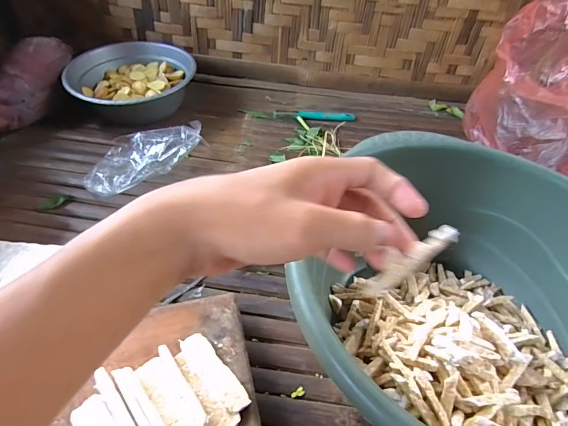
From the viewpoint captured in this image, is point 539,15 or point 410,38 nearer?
point 539,15

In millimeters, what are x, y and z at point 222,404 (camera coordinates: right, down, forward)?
(-55, 172, 310)

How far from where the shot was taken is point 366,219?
7.13 inches

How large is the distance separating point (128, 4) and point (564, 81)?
85.9 centimetres

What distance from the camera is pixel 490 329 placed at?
1.101ft

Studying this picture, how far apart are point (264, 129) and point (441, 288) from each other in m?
0.440

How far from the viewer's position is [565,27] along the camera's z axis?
0.601 metres

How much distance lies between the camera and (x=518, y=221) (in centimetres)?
42.4

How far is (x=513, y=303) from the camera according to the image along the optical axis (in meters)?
0.423

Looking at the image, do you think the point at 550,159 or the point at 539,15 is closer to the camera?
the point at 550,159

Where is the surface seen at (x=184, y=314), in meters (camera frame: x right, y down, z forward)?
(-0.111, 0.114, 0.384)

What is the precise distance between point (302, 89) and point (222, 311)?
0.586 m

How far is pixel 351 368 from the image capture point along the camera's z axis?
240mm

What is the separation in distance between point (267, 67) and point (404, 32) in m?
0.296

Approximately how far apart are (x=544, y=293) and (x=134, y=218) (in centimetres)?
45.8

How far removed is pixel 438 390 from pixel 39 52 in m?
0.796

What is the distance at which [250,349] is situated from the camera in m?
0.398

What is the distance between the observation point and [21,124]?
1.972ft

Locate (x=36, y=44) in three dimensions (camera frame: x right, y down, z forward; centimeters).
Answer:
(-45.1, -30.8, 62.9)

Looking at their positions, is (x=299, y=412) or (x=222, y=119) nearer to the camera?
(x=299, y=412)

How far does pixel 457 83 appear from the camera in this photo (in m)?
0.757

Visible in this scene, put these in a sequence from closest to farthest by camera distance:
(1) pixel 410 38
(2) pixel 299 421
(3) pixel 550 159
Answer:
(2) pixel 299 421
(3) pixel 550 159
(1) pixel 410 38

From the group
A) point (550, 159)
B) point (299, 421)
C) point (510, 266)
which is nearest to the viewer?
point (299, 421)
